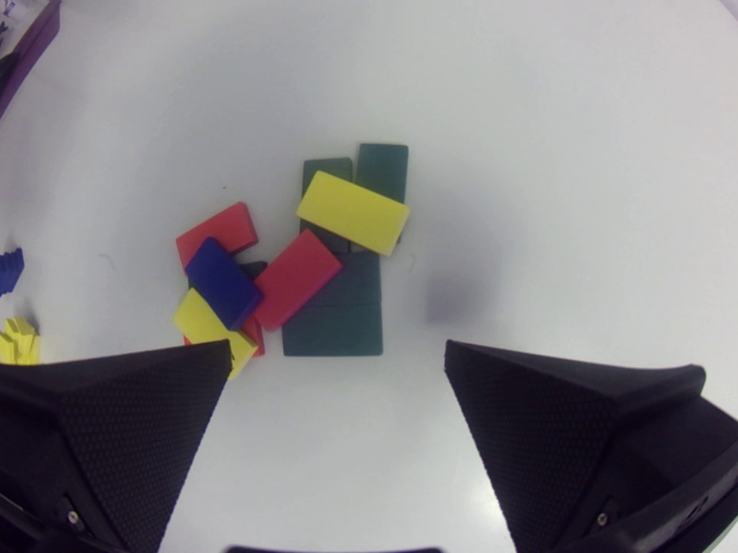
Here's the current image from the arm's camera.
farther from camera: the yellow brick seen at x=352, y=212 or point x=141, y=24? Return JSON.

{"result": "point x=141, y=24"}

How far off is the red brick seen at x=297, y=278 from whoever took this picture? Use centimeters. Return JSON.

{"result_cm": 13.9}

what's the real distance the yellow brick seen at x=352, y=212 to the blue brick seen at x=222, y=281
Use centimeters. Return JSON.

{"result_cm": 6.2}

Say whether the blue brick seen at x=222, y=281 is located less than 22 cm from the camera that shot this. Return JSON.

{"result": true}

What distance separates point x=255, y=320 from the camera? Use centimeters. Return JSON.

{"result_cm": 14.6}

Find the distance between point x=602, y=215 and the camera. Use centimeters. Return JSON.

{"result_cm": 13.0}

